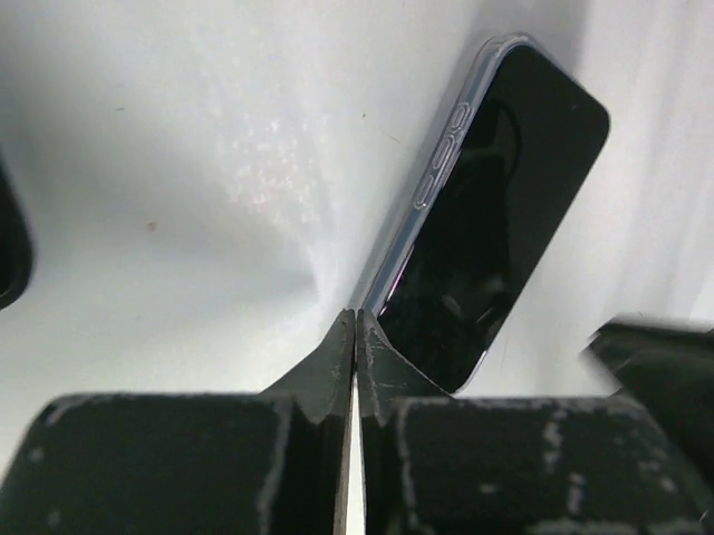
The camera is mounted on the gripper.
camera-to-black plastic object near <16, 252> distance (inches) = 4.1
